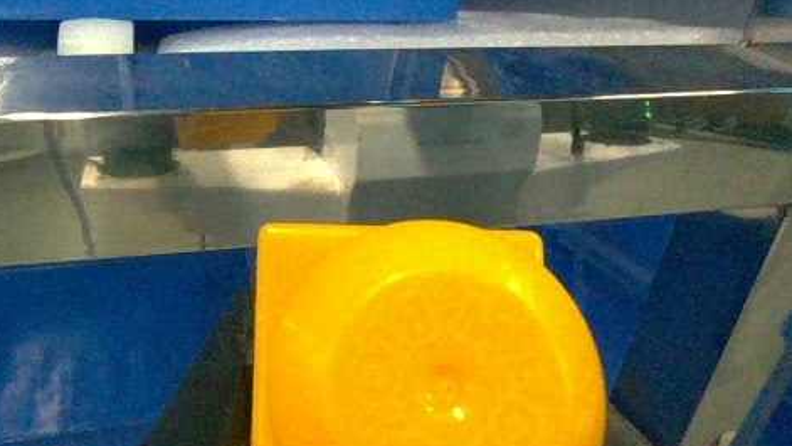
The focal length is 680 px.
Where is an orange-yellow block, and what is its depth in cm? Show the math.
Pixel: (429, 408)
Endpoints: (254, 387), (602, 387)
Apparent size = 602 − 254 = 348 px
Physical size ≈ 3.3 cm
Distance from the camera = focal length × physical size / apparent size = 680 × 3.3 / 348 = 6.4 cm
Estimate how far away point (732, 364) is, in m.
0.227
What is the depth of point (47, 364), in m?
0.576
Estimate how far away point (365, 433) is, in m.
0.061
